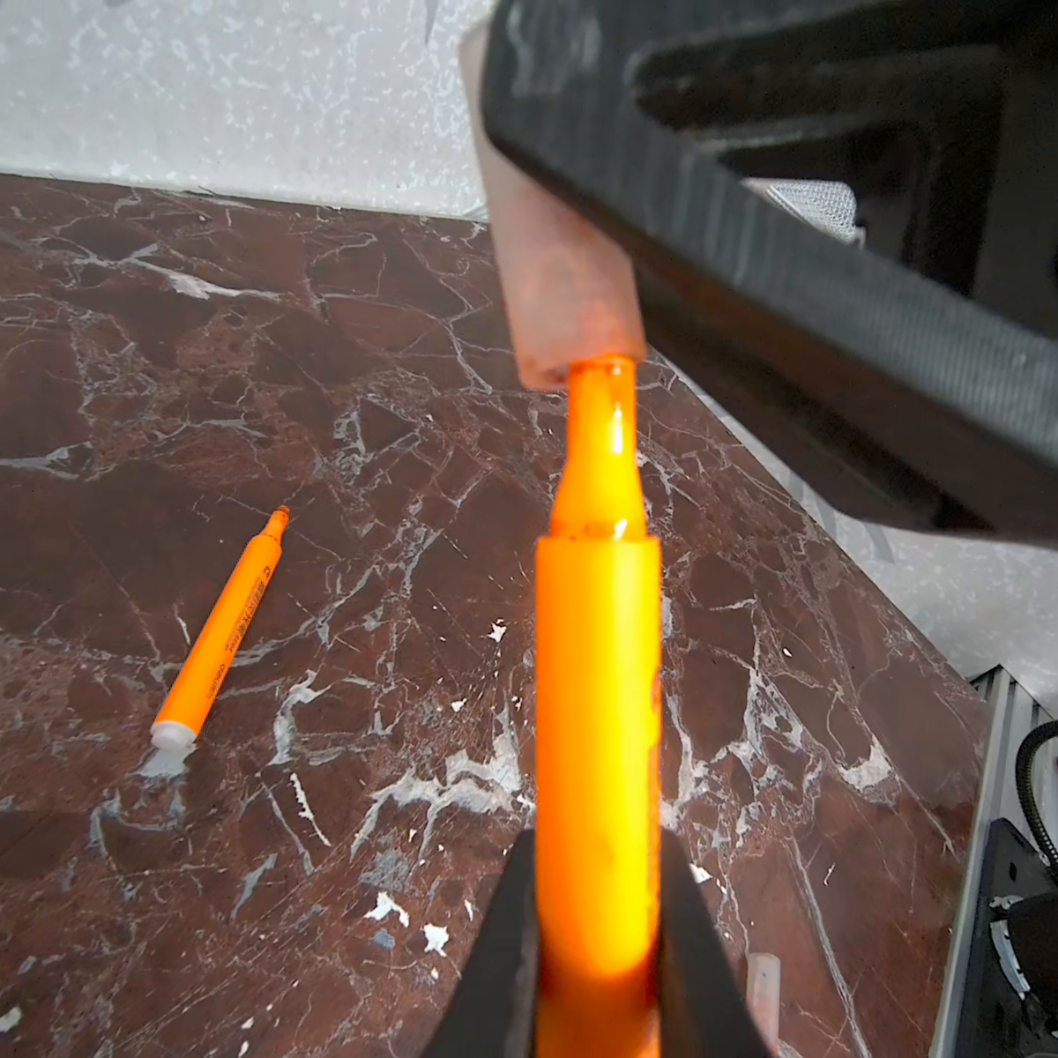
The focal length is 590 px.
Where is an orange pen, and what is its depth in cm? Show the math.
Position in the image: (208, 663)
Edges: (165, 749), (287, 508)
Size in the image = sqrt((287 - 165)^2 + (749 - 508)^2) = 270 px
Real size: about 12.0 cm
Depth = focal length * real size / size in the image = 590 * 12.0 / 270 = 26.2 cm
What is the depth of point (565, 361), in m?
0.070
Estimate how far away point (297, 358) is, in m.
0.394
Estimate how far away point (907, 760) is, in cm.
45.9
